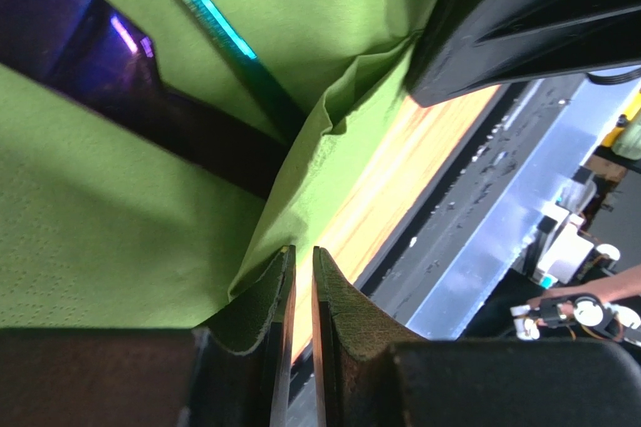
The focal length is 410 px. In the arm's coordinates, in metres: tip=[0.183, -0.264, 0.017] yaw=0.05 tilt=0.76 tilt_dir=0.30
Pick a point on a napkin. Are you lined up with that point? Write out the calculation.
Napkin: at (41, 211)
Going straight down, the gripper lands at: (279, 237)
Error right in the image ≈ -0.066 m
Error up in the image ≈ 0.053 m
Image right, in the arm's axes = (cos(yaw), sin(yaw)) = (cos(0.05), sin(0.05)) = (0.999, 0.050)
Image up, in the arm's axes = (-sin(yaw), cos(yaw)) = (-0.050, 0.999)
Move = error right × image right + error up × image up = -0.066 × (0.999, 0.050) + 0.053 × (-0.050, 0.999) = (-0.069, 0.050) m
Goal = tip + move = (0.183, -0.264) + (-0.069, 0.050) = (0.114, -0.214) m
Distance to move = √((-0.069)² + 0.050²) = 0.085 m
Lined up (within 0.02 m)? 0.085 ≥ 0.02, so no
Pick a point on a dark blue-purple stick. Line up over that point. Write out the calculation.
Dark blue-purple stick: at (182, 117)
Going straight down, the gripper lands at: (279, 237)
Error right in the image ≈ -0.031 m
Error up in the image ≈ 0.063 m
Image right, in the arm's axes = (cos(yaw), sin(yaw)) = (cos(0.05), sin(0.05)) = (0.999, 0.050)
Image up, in the arm's axes = (-sin(yaw), cos(yaw)) = (-0.050, 0.999)
Move = error right × image right + error up × image up = -0.031 × (0.999, 0.050) + 0.063 × (-0.050, 0.999) = (-0.034, 0.061) m
Goal = tip + move = (0.183, -0.264) + (-0.034, 0.061) = (0.149, -0.203) m
Distance to move = √((-0.034)² + 0.061²) = 0.070 m
Lined up already (within 0.02 m)? 0.070 ≥ 0.02, so no
